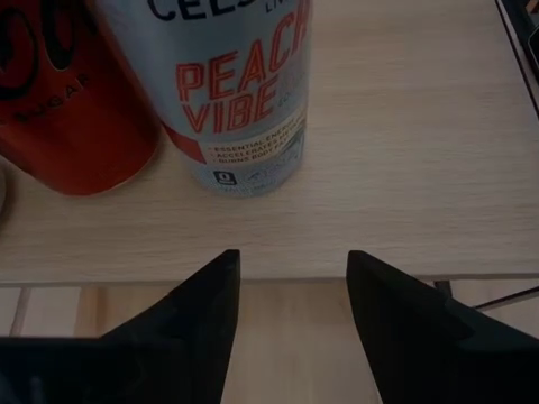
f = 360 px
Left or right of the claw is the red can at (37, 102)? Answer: Left
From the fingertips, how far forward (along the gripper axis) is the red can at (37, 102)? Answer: Approximately 0.021 metres
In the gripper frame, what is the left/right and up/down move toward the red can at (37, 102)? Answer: 0.081 metres left, then 0.047 metres up
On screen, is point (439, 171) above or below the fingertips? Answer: Above
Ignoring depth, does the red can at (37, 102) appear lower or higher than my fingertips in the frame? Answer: Higher
